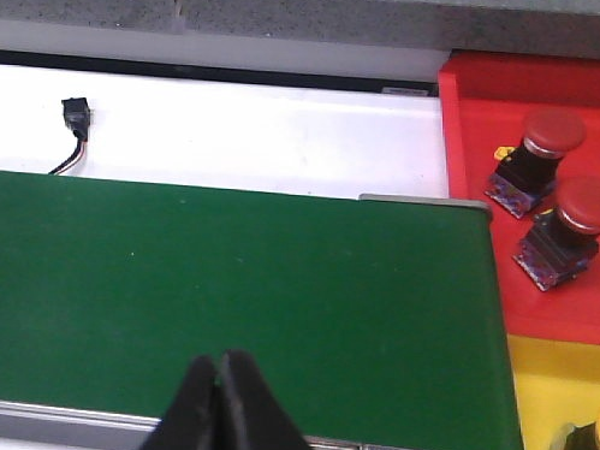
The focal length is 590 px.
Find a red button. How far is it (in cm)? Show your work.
Location: (553, 129)
Opposite edges: (526, 130), (584, 130)
Apparent size = 584 - 526 = 58 px
Physical size ≈ 3.7 cm
Distance from the camera = focal length * physical size / apparent size = 590 * 3.7 / 58 = 37.6 cm
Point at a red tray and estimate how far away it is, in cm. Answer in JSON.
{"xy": [489, 90], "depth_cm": 50.0}
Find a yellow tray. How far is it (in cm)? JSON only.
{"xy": [559, 373], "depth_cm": 36.7}
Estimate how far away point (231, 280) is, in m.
0.34
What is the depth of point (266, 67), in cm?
52.6
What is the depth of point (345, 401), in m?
0.30
